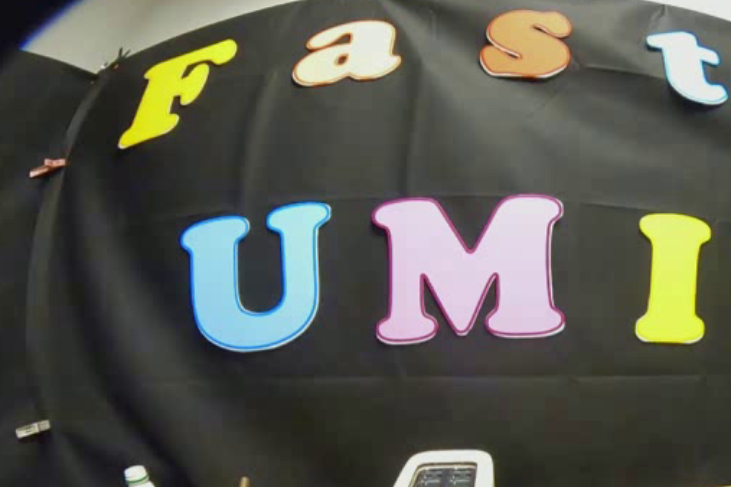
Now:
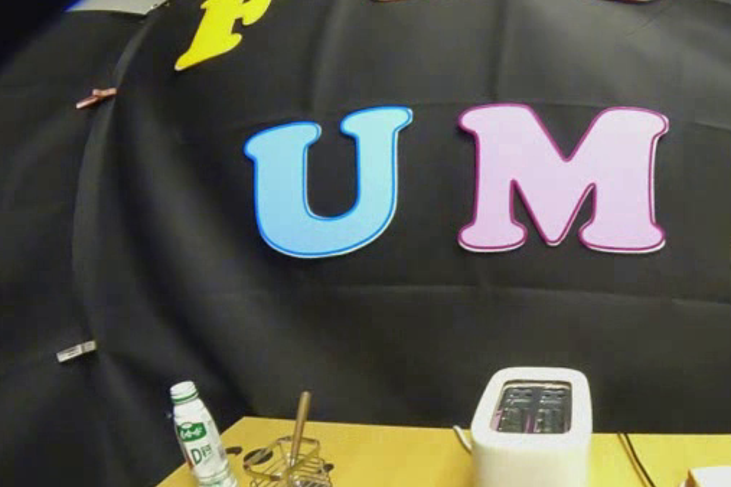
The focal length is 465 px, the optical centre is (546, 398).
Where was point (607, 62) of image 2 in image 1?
[508, 147]
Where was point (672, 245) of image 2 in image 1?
[572, 326]
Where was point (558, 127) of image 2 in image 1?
[462, 219]
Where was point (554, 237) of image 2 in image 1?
[462, 327]
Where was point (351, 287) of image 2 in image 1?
[281, 379]
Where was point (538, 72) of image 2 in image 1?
[444, 163]
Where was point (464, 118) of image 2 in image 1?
[377, 214]
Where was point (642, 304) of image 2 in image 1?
[546, 382]
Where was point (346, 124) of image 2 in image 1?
[272, 220]
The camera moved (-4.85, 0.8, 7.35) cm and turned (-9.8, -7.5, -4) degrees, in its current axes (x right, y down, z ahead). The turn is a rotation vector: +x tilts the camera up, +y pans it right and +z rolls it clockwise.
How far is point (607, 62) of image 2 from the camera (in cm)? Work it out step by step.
In image 1: (508, 147)
Lens distortion: too large to triangulate
Estimated depth ≈ 62.1 cm
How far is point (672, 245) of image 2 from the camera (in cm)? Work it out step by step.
In image 1: (572, 326)
Lens distortion: too large to triangulate
Estimated depth ≈ 78.9 cm
